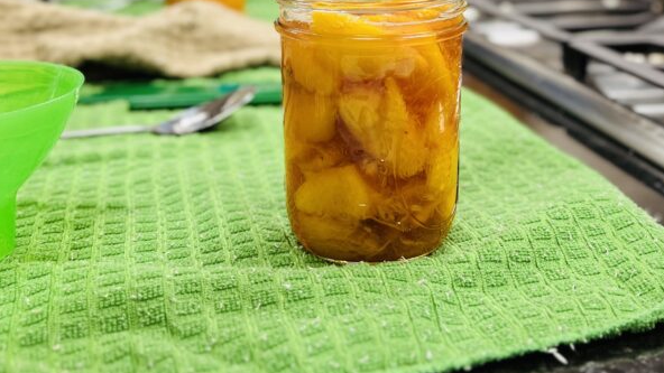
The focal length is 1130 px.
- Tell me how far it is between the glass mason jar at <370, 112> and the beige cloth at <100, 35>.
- Approx. 13.1 inches
